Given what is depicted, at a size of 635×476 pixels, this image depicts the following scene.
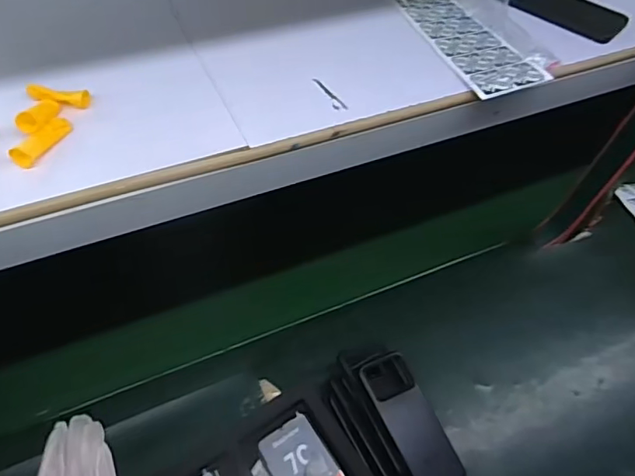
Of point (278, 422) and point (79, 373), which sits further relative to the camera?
point (79, 373)

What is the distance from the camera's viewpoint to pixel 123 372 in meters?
0.880

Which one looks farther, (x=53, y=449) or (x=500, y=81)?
(x=500, y=81)

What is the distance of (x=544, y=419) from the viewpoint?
80.3 cm

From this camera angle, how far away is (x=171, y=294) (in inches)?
36.49

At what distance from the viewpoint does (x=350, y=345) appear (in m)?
0.828

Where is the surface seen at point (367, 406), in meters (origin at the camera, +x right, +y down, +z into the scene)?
(0.059, 0.215, 0.691)

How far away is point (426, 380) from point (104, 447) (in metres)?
0.503

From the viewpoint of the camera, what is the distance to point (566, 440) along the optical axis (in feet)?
2.604

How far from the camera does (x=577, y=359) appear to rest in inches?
34.32

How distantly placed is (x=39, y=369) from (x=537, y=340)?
2.610 feet

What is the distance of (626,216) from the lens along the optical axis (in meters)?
1.069

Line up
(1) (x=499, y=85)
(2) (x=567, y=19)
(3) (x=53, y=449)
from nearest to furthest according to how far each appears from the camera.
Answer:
1. (3) (x=53, y=449)
2. (1) (x=499, y=85)
3. (2) (x=567, y=19)

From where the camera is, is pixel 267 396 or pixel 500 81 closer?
pixel 500 81

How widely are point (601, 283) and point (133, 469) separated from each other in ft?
2.888

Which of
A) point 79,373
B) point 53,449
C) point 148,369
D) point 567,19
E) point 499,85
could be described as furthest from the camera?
point 148,369

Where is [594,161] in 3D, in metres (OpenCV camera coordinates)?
(0.438, -0.128, 0.841)

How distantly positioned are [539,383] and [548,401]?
0.089 feet

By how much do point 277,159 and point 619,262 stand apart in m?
0.769

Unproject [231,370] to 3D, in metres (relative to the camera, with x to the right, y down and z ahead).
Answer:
(-0.132, 0.190, 0.751)

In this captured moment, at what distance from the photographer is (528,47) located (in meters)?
0.572

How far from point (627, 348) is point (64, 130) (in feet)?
2.998

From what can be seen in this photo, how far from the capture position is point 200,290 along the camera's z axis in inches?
37.51
